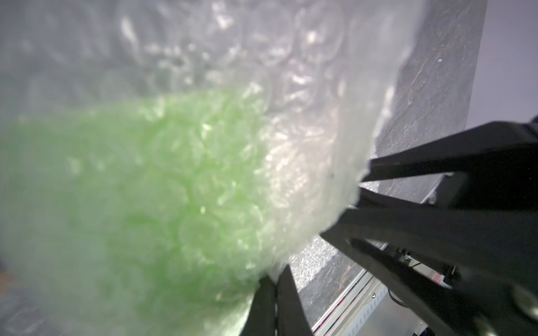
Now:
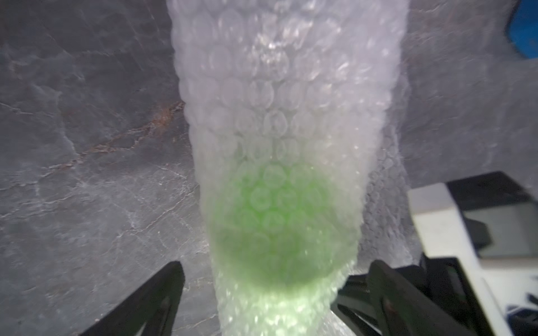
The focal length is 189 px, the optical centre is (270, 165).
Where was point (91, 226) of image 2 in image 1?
out of view
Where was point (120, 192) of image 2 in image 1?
out of view
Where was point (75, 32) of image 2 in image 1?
out of view
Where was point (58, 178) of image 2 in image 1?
out of view
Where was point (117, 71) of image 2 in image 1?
out of view
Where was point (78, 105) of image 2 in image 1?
out of view
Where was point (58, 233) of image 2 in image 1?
out of view
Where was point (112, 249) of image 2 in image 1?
out of view
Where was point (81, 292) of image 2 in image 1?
out of view
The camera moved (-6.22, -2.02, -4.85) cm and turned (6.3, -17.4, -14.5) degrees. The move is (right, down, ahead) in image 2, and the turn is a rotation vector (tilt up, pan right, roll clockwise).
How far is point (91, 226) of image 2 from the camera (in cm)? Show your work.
In image 1: out of view, so can't triangulate
Depth ~ 14.4 cm
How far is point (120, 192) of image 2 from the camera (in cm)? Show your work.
In image 1: out of view, so can't triangulate
Depth ~ 14.3 cm
